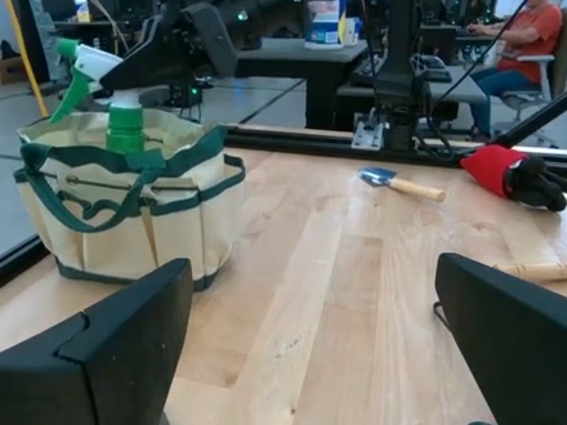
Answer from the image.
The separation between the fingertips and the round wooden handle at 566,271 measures 16.2 in.
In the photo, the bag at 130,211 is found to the left of the gripper.
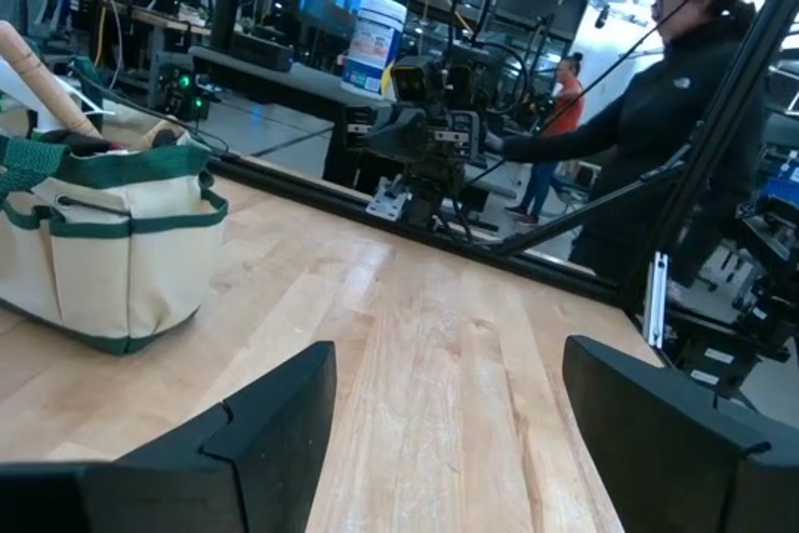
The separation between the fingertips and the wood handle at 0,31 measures 13.9 in.
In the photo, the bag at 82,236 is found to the left of the gripper.
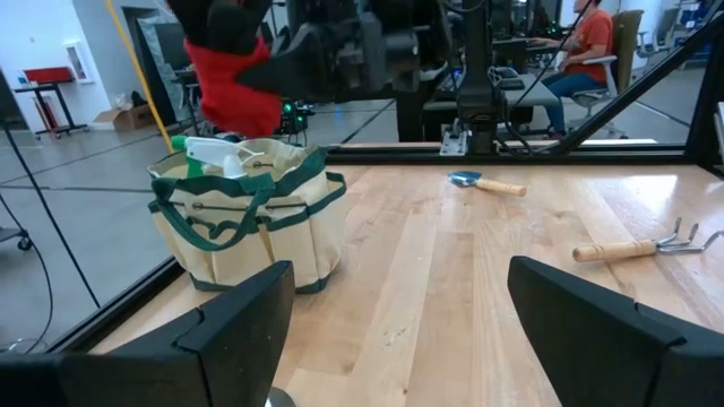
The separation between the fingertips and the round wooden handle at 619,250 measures 15.3 in.
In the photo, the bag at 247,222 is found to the left of the gripper.
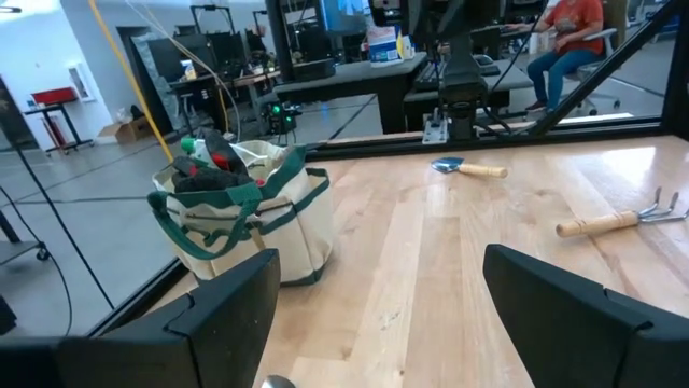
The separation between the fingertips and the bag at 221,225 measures 9.7 in.
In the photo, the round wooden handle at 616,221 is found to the right of the gripper.
